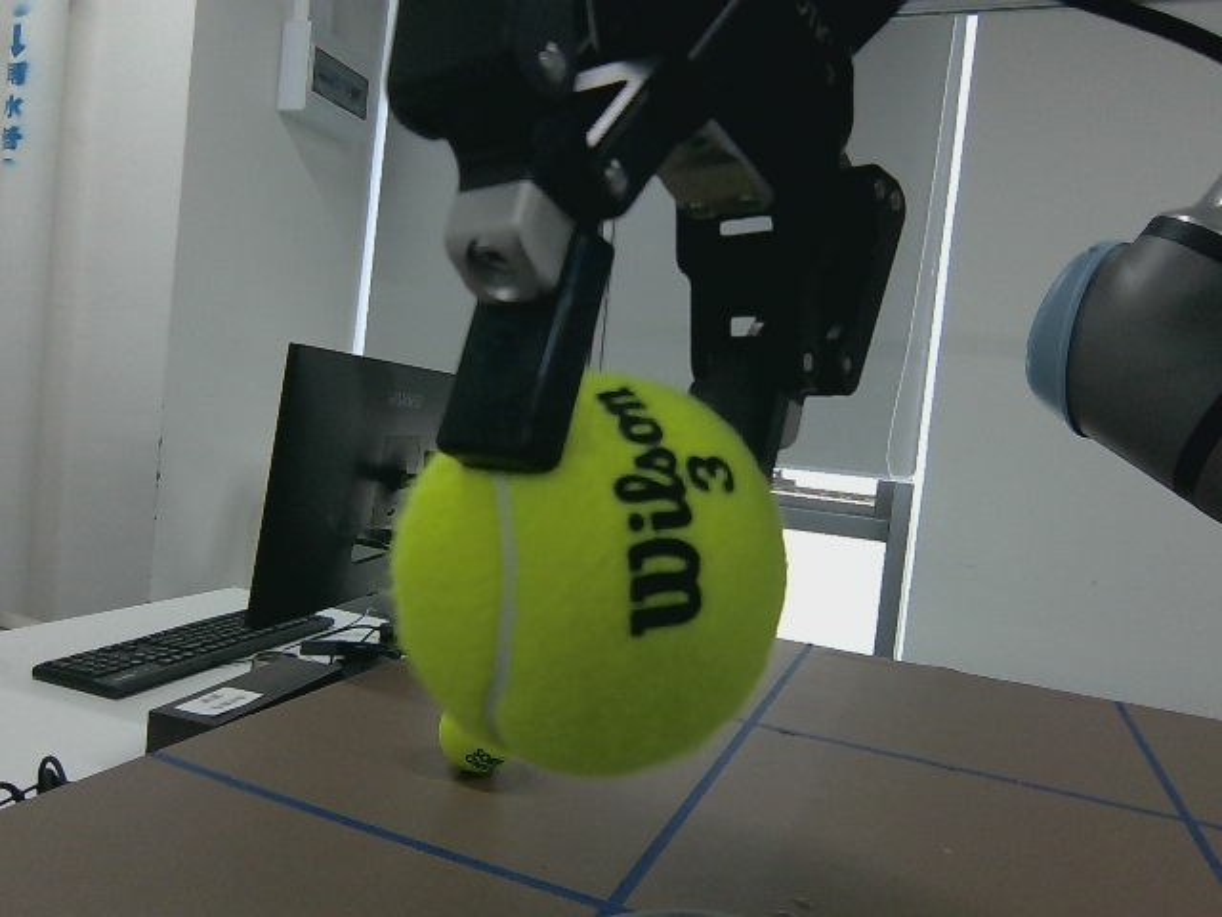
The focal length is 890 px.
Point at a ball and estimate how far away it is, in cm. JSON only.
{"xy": [587, 606], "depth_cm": 14.0}
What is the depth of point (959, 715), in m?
1.034
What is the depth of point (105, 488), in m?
2.215
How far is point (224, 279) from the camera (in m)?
2.309
